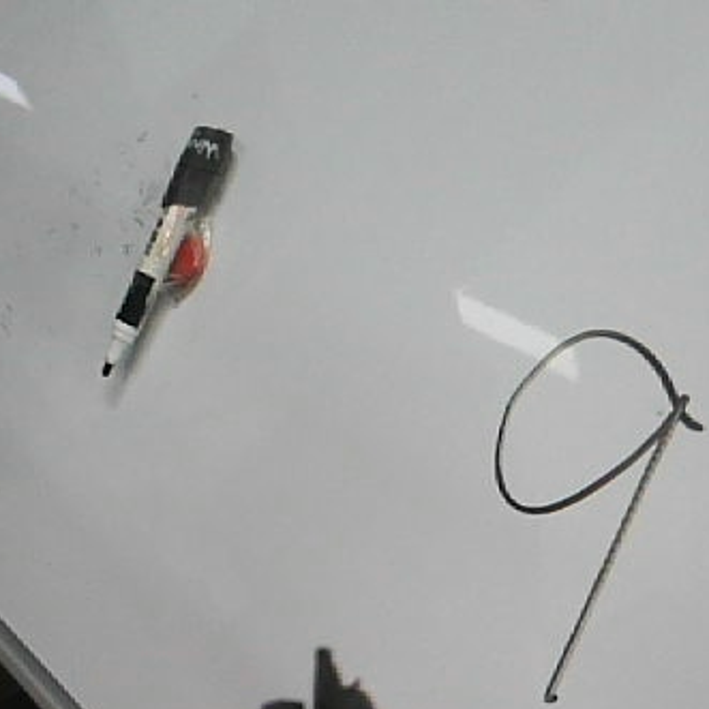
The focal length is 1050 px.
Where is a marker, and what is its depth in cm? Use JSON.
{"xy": [202, 166], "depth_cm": 54.4}
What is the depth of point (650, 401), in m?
0.41
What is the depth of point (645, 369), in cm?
40.7
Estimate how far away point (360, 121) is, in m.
0.51
